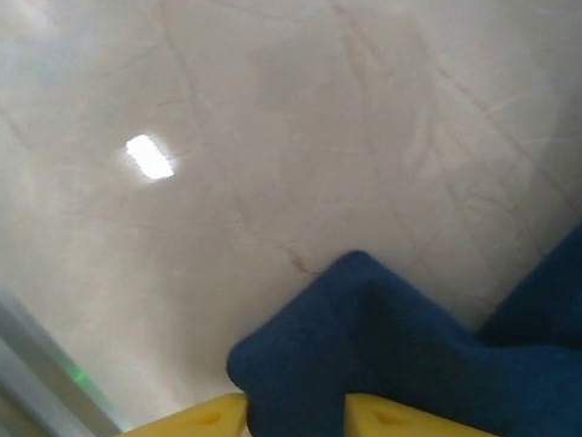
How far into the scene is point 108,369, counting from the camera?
about 0.101m
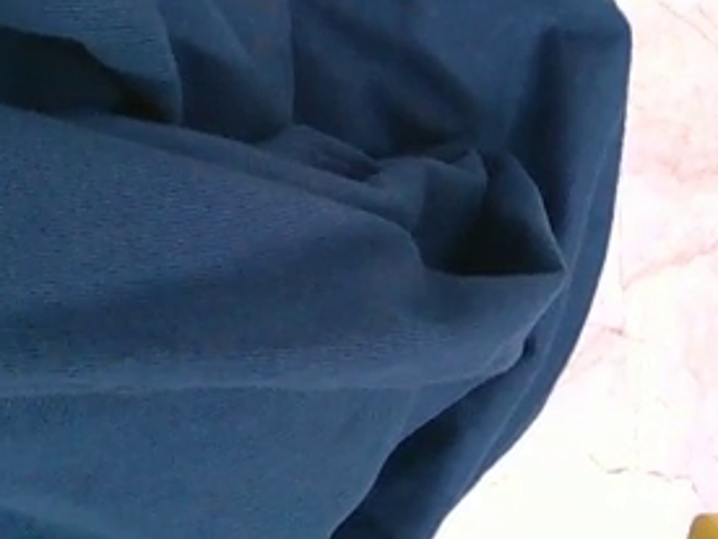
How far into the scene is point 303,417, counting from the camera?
about 0.191m
